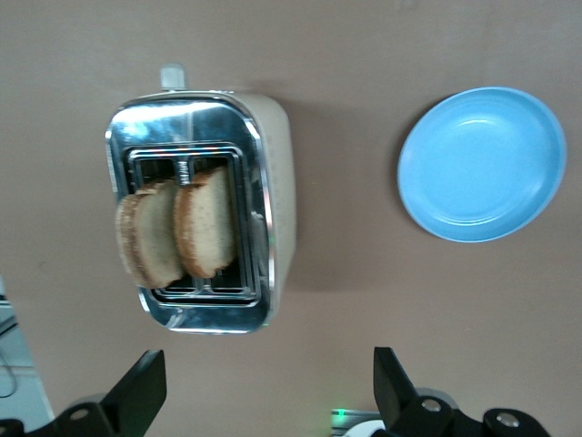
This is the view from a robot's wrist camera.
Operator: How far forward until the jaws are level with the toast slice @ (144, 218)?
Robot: I'd say 0.151 m.
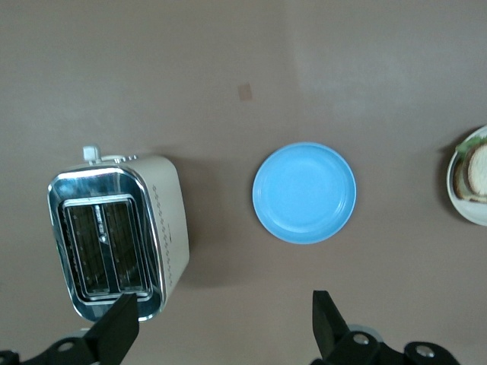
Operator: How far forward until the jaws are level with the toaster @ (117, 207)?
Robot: I'd say 0.278 m.
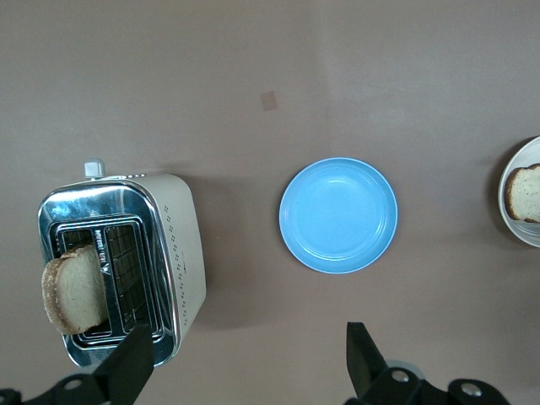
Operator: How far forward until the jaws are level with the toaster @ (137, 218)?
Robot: I'd say 0.228 m.
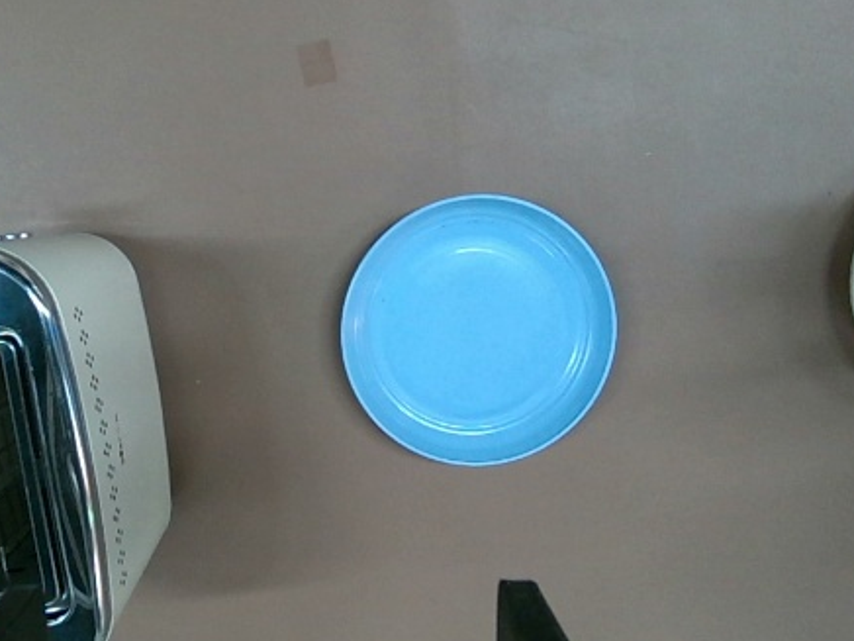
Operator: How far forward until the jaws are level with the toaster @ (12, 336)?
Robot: I'd say 0.227 m.
